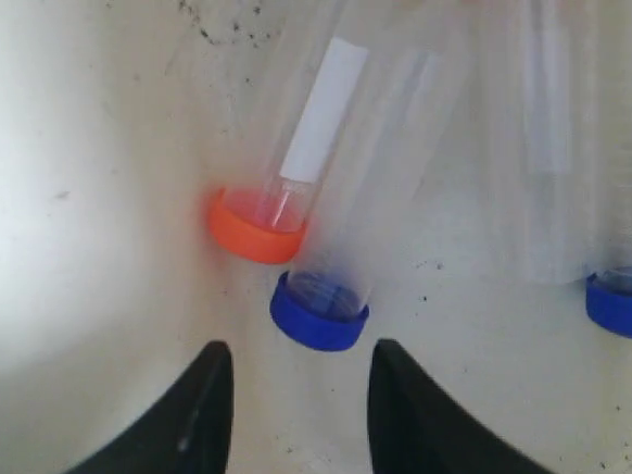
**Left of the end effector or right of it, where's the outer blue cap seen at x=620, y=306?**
Right, I think.

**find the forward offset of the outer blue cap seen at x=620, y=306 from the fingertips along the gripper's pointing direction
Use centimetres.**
That'd be 4.5 cm.

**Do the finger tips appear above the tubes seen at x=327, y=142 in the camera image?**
No.

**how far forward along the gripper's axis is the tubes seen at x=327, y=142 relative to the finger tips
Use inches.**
Something like 3.4 in.

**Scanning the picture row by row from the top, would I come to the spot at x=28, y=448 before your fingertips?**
No.

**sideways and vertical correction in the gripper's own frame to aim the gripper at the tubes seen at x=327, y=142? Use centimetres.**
You'd move 1.0 cm to the right and 3.8 cm up.

